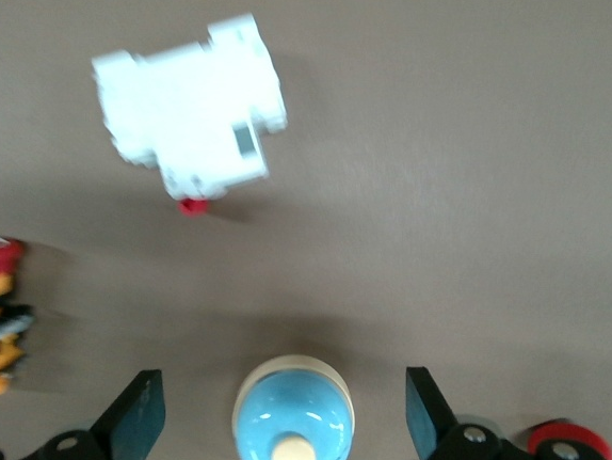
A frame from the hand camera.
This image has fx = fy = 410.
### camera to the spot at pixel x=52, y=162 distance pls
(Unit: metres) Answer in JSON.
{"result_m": 0.213}

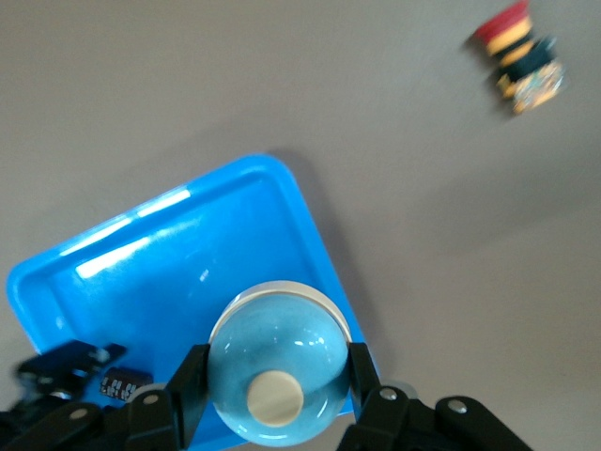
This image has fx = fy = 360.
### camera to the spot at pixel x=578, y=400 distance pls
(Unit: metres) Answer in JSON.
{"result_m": 0.352}

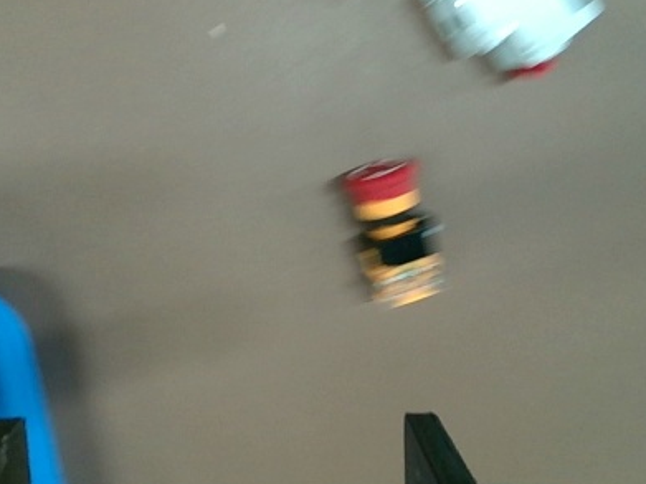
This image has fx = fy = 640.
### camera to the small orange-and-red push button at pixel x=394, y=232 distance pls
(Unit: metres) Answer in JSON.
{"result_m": 0.358}

